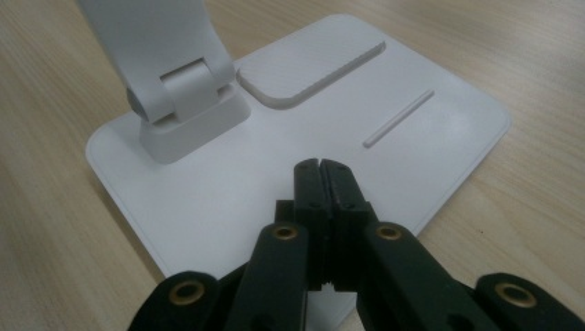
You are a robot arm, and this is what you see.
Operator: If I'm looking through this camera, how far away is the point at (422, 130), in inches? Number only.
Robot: 5.5
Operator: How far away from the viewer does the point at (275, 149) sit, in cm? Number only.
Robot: 12.9
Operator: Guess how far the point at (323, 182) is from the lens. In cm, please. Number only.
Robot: 9.1
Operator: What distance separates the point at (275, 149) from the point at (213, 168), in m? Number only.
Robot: 0.027
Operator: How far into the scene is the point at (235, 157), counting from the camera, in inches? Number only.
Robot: 4.9
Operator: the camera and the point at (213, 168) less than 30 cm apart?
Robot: Yes.
